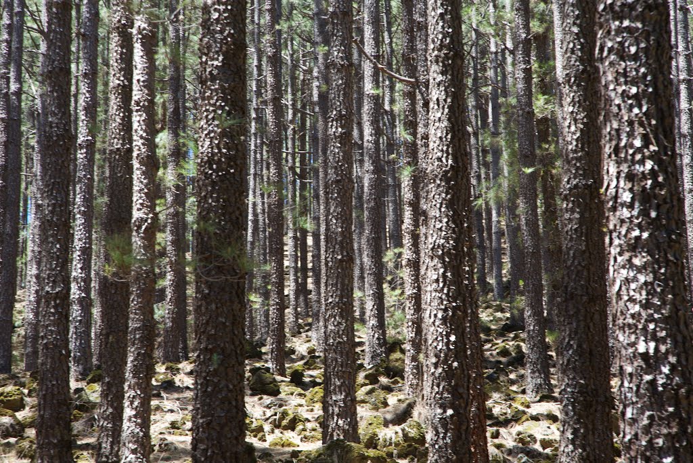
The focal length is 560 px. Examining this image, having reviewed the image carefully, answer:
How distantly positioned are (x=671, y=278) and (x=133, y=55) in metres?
6.36

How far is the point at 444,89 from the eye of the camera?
5.68 meters

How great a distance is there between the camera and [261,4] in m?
22.1

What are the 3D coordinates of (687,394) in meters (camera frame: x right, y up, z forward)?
(2.22, -1.06, 3.62)

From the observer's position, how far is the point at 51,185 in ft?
22.0

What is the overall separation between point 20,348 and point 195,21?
15.3 metres

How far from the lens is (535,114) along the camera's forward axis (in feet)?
42.9

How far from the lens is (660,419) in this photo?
3.65 metres

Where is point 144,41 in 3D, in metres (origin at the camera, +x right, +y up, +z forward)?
(-2.48, 2.33, 6.82)

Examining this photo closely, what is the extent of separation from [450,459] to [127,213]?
16.3 ft

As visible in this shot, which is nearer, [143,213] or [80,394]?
[143,213]

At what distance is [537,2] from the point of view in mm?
13703

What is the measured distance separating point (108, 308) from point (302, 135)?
1955cm

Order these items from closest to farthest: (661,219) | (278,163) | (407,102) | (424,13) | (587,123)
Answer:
1. (661,219)
2. (587,123)
3. (424,13)
4. (407,102)
5. (278,163)

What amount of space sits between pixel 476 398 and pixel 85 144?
26.3 feet

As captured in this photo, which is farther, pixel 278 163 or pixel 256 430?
pixel 278 163

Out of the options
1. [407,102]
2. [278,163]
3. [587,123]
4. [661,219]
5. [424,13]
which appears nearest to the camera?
[661,219]

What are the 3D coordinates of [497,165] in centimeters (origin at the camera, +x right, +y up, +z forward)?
(524, 227, 1928)

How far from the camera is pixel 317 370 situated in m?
14.5

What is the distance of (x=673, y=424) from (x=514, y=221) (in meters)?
16.5

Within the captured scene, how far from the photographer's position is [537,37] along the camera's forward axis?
14.0 metres

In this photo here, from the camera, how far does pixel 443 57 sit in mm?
5719

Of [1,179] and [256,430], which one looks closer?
[256,430]
